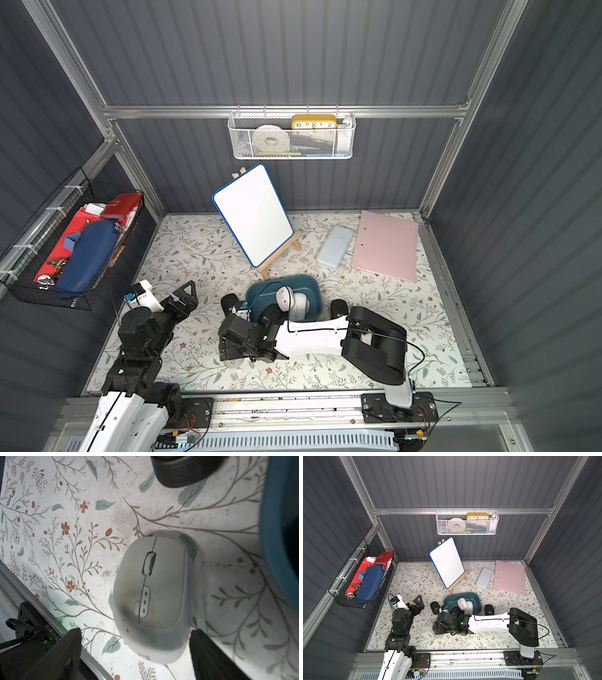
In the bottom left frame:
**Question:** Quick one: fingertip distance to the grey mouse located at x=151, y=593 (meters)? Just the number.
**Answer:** 0.027

